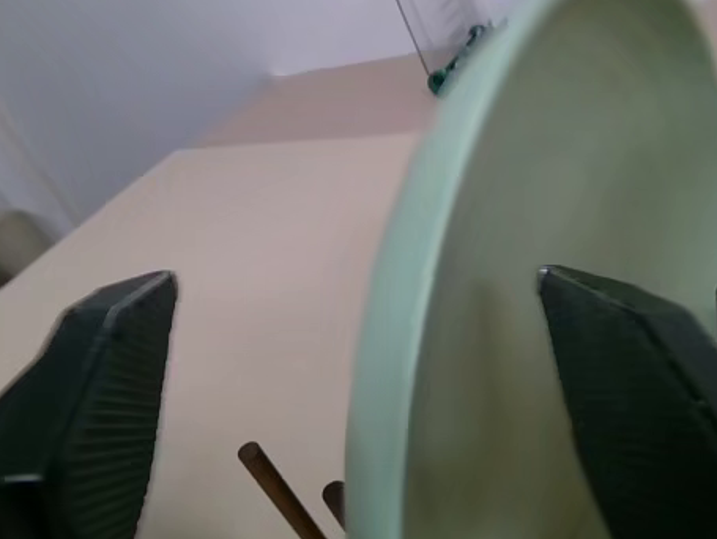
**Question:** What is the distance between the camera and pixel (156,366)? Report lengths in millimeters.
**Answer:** 87 mm.

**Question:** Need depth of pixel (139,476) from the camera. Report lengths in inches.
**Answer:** 3.0 in.

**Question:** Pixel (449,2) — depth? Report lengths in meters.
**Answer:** 0.667 m.

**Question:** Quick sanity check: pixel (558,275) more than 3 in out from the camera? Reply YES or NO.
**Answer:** YES.

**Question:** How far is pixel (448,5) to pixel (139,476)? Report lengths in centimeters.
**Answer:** 67.8 cm.

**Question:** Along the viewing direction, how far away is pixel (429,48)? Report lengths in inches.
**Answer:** 26.0 in.

